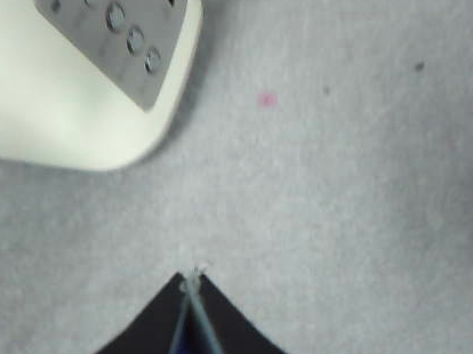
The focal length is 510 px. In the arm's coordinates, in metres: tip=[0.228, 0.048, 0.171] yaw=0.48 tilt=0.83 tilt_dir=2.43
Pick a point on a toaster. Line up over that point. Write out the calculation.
Toaster: pixel (15, 35)
Where the gripper would land: (309, 338)
Error right in the picture ≈ -0.082 m
Error up in the picture ≈ 0.106 m
Picture right, in the arm's axes = (cos(yaw), sin(yaw)) = (cos(0.48), sin(0.48)) = (0.887, 0.462)
Picture up, in the arm's axes = (-sin(yaw), cos(yaw)) = (-0.462, 0.887)
Move = error right × picture right + error up × picture up = -0.082 × (0.887, 0.462) + 0.106 × (-0.462, 0.887) = (-0.122, 0.056) m
Goal = tip + move = (0.228, 0.048) + (-0.122, 0.056) = (0.106, 0.104) m
Length of the move = √((-0.122)² + 0.056²) = 0.134 m
Lined up already (within 0.02 m)? 0.134 ≥ 0.02, so no
